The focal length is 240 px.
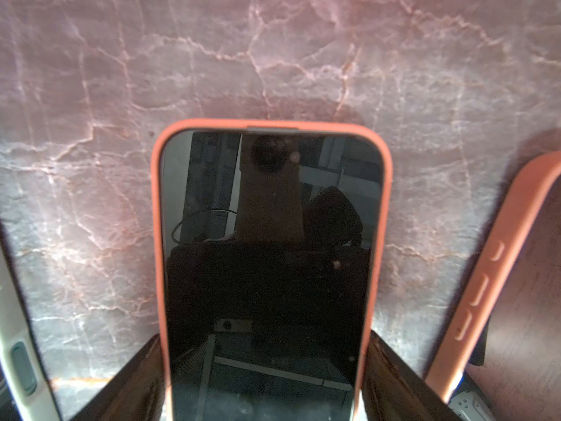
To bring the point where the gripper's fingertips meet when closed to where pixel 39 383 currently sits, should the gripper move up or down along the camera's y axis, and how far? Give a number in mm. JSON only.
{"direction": "down", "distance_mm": 17}

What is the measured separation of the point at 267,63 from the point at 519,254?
106mm

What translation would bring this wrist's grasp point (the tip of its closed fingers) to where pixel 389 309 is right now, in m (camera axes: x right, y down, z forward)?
(0.050, -0.013, 0.003)

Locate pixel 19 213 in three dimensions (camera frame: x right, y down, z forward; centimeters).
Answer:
(-9.7, 0.1, 8.0)

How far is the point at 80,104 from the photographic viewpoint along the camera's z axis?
0.246 ft

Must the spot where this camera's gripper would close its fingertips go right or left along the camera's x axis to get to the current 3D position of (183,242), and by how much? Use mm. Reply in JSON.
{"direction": "left", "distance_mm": 26}

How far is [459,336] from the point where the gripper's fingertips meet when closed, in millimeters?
76

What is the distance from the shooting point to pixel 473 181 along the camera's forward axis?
9.0 cm

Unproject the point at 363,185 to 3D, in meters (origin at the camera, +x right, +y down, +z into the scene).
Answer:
(0.026, -0.008, 0.079)

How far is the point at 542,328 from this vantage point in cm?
9.7

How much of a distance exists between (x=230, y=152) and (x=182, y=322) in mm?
58

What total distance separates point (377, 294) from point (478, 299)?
0.116 feet

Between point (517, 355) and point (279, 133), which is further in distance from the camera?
point (517, 355)

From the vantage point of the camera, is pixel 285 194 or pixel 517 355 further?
pixel 517 355

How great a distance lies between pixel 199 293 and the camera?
0.265 feet

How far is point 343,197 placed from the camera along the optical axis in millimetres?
79

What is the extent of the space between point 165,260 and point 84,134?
0.050 meters

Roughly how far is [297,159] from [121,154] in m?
0.062

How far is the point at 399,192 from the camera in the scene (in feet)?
0.291

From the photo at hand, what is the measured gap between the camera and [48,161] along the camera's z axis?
0.255 ft

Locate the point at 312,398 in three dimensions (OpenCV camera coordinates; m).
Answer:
(0.012, 0.065, 0.089)

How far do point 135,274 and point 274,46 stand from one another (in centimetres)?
9.2

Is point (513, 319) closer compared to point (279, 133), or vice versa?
point (279, 133)

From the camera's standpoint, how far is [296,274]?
81 mm

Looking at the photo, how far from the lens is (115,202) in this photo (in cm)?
8.2
